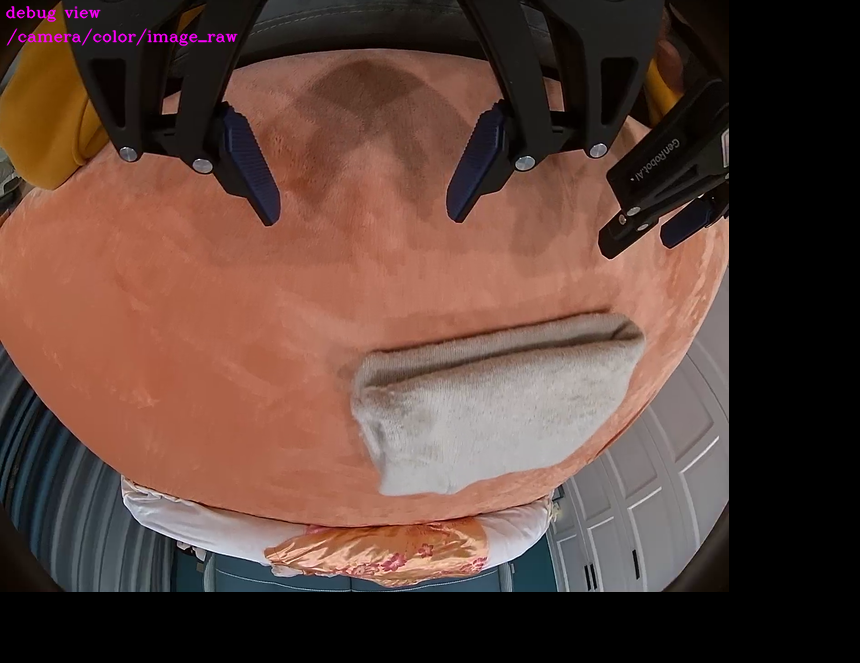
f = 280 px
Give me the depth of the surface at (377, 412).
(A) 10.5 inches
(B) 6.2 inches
B

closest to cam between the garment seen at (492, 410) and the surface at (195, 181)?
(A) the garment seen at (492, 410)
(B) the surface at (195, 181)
B

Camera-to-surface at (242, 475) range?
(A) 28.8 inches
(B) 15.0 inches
B

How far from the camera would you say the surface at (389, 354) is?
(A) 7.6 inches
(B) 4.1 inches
A

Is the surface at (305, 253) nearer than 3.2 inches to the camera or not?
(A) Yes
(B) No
B

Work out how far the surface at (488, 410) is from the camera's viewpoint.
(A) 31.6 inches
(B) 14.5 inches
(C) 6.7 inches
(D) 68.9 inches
C

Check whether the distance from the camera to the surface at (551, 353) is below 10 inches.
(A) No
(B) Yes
B

